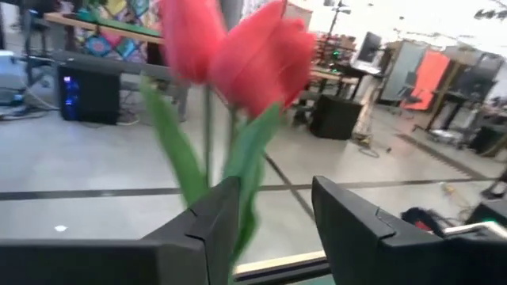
You point straight at the broad leaf @ column 177, row 146 after moving 4.6 centimetres left and 1.4 centimetres up.
Aiming the end effector at the red tulip @ column 192, row 31 requires, in the camera image, a move up.
To bring the tool in line with the red tulip @ column 192, row 31, nudge it left.
The gripper's remaining advance to be level with the red tulip @ column 192, row 31 is 1.9 centimetres.
